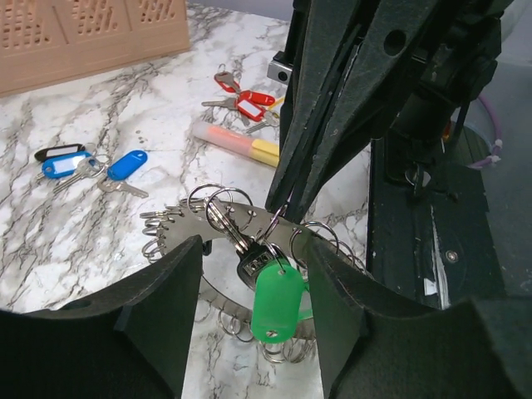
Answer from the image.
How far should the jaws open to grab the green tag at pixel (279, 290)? 2.2 centimetres
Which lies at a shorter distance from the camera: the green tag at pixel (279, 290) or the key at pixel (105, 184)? The green tag
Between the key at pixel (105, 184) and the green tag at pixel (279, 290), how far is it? 24.8 centimetres
